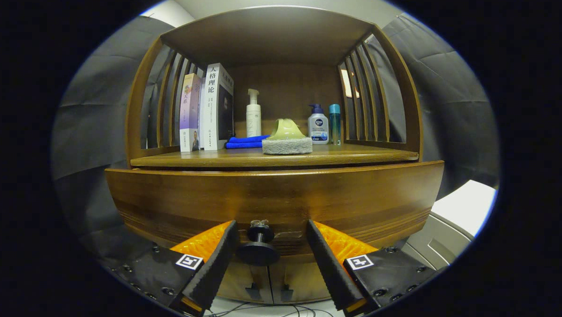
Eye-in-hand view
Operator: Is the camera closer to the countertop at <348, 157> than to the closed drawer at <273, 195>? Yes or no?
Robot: no
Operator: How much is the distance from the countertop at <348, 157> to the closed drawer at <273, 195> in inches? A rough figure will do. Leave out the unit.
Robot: 4
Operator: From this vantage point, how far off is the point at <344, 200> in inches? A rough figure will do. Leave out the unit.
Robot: 6
